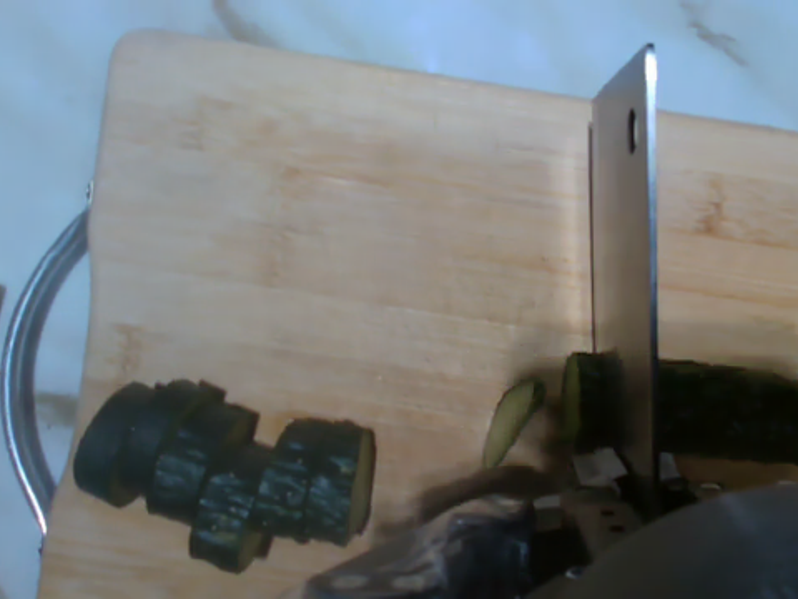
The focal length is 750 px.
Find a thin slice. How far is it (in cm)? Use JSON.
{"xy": [522, 400], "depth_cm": 24.7}
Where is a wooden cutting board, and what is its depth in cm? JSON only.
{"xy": [338, 232], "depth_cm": 25.0}
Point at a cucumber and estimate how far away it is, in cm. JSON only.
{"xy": [216, 431], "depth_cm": 22.7}
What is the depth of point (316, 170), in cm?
24.9
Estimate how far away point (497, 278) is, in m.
0.251
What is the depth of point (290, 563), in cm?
25.3
